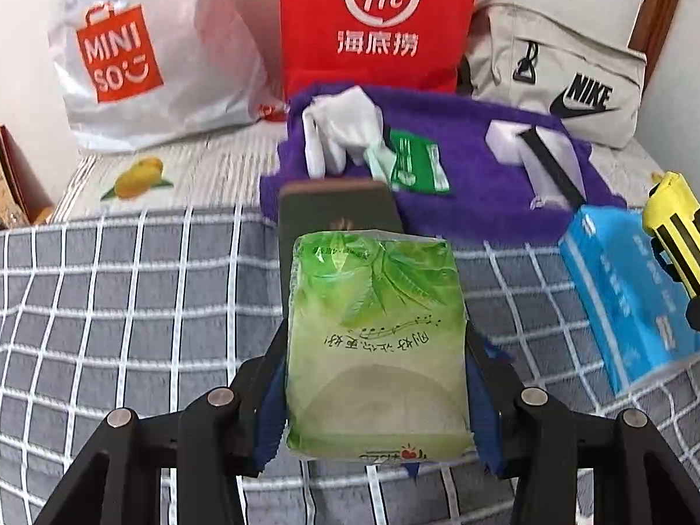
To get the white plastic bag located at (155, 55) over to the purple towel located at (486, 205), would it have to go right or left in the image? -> Right
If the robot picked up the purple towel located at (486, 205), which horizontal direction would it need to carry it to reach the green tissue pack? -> Left
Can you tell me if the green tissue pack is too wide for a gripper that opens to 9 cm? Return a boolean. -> False
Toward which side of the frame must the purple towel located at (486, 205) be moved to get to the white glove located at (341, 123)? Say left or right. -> Left
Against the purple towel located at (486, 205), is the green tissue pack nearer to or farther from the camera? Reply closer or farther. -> Closer
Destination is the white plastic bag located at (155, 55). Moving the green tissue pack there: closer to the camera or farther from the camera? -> Farther
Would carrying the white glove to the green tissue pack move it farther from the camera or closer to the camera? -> Closer
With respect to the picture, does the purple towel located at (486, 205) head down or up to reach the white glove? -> Up
